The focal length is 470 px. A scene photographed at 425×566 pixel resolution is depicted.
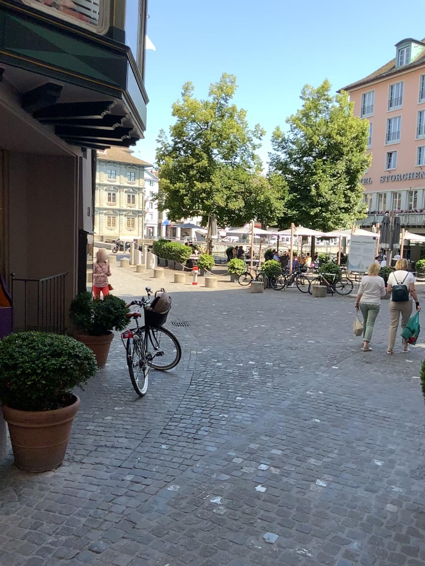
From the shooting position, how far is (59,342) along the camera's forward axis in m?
3.59

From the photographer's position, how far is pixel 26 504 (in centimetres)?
305

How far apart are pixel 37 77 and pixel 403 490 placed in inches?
168

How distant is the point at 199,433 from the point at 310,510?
1478 mm

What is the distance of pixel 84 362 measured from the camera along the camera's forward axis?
3605 millimetres

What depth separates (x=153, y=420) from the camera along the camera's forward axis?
464 centimetres

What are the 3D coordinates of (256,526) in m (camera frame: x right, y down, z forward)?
(0.26, 1.50, 2.88)

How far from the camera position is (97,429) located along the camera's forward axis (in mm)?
4344

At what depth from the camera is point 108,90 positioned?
4320 millimetres

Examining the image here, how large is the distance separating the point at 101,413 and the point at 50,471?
1270mm

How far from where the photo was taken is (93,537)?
271 cm

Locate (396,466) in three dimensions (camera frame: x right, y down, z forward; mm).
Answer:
(1461, 1482, 3773)

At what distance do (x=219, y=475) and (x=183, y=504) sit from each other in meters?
0.49

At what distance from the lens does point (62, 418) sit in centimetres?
345

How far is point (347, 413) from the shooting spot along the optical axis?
4977mm

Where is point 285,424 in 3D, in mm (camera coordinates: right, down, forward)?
(705, 1401, 4613)
